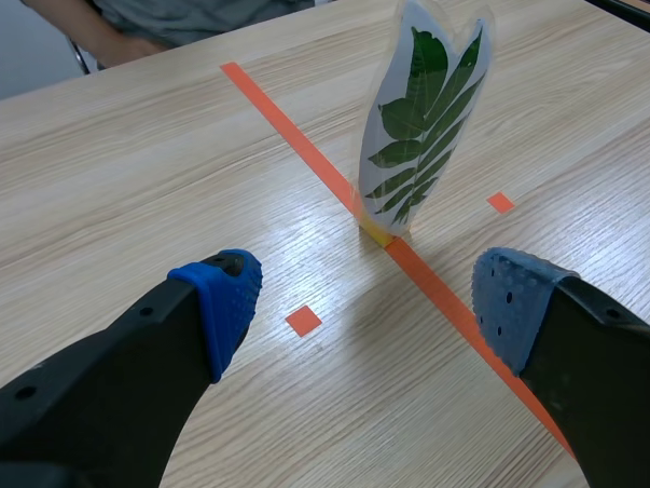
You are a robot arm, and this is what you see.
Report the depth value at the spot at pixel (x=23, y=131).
Approx. 42.6 centimeters
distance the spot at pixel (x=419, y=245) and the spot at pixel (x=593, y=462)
Approx. 27.2 centimeters
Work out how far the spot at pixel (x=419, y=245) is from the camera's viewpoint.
Approx. 35.4 centimeters
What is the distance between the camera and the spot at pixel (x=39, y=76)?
Approx. 108.6 centimeters
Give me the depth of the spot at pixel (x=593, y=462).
Approx. 8.6 centimeters
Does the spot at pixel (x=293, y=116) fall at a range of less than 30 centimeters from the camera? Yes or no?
No
